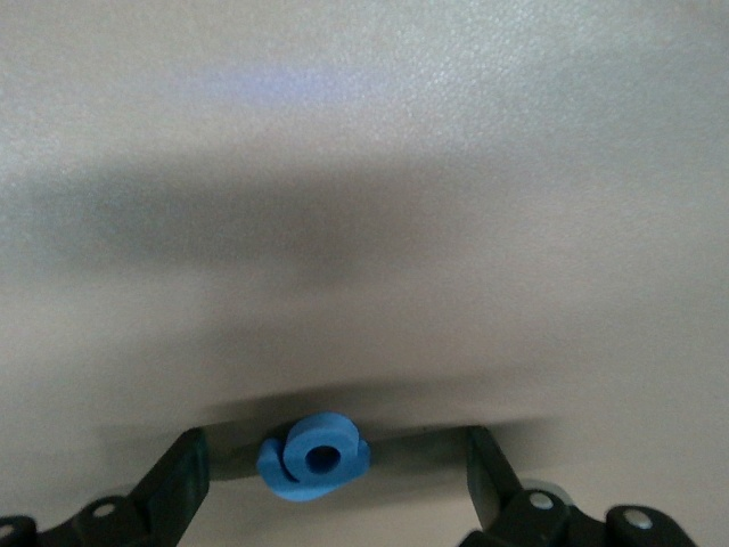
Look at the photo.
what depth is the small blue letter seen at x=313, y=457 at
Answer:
14.1 cm
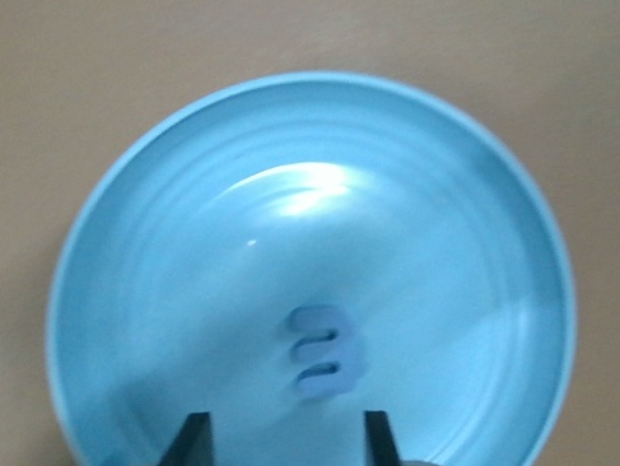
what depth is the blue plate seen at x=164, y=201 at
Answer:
18.5 cm
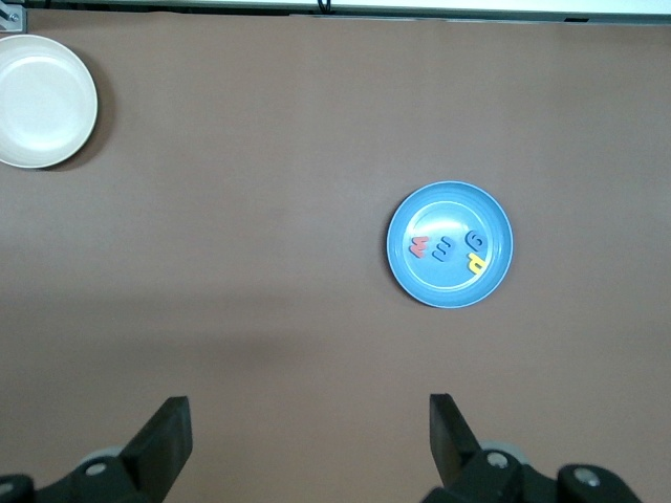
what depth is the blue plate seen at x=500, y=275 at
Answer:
62.8 cm
